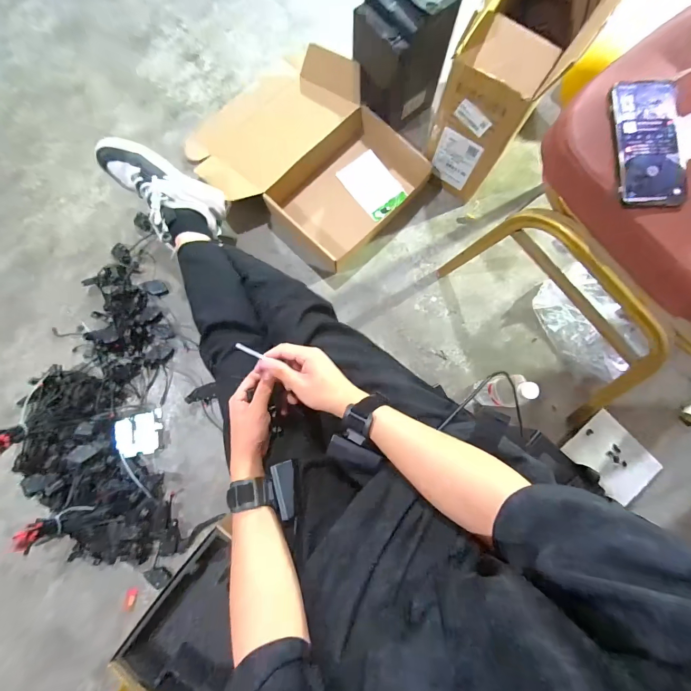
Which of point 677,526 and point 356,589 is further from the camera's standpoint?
point 677,526

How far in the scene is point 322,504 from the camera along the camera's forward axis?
1.405ft

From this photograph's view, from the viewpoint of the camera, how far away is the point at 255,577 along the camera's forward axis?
0.375 metres

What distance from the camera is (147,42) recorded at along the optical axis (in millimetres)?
1028

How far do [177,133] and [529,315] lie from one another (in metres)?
1.139

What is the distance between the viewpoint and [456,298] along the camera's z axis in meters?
0.897

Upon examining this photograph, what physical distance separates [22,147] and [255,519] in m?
1.405

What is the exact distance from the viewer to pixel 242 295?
23.89 inches

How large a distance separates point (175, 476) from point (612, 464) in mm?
1095

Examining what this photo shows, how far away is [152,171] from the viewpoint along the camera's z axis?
2.318ft

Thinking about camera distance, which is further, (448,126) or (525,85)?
(448,126)

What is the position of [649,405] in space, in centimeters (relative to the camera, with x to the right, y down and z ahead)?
(75.2, 14.8, 81.1)

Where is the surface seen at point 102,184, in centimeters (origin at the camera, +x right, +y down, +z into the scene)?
(-71.1, -47.1, 95.8)

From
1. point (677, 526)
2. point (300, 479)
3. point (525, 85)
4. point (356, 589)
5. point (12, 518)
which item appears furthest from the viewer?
point (12, 518)

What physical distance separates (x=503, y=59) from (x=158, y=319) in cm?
95.1

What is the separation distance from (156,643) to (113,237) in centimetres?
101.6

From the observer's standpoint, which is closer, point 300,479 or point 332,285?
point 300,479

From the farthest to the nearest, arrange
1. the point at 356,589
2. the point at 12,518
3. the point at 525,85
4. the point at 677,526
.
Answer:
the point at 12,518 > the point at 677,526 > the point at 525,85 > the point at 356,589

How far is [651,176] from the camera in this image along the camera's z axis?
407 millimetres

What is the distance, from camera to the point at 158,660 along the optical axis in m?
0.716

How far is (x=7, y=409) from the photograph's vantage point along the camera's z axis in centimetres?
89.1

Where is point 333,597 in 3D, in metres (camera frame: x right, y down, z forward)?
(-0.014, 0.284, 0.368)

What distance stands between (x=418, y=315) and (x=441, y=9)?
0.649 m
